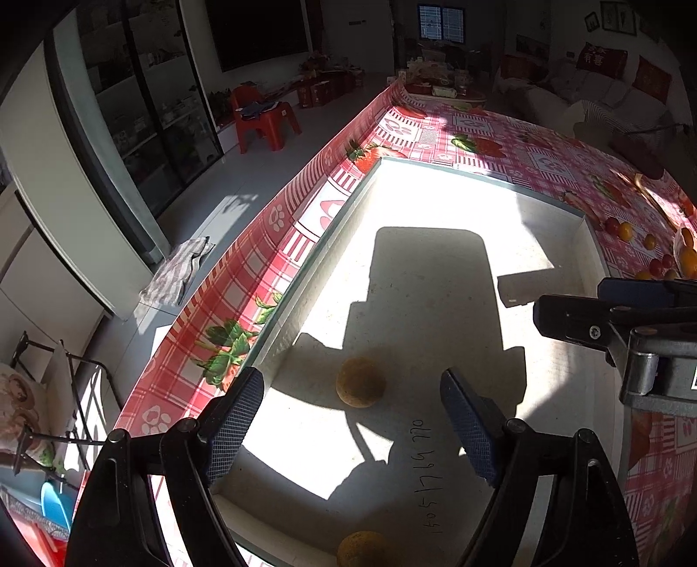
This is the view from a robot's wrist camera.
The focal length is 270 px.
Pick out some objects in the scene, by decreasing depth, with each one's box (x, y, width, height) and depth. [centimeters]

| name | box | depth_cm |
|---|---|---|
| red plastic stool | [231, 85, 70, 69] | 154.7 |
| white shallow tray | [214, 159, 412, 408] | 18.1 |
| brown round ball | [336, 357, 50, 51] | 12.2 |

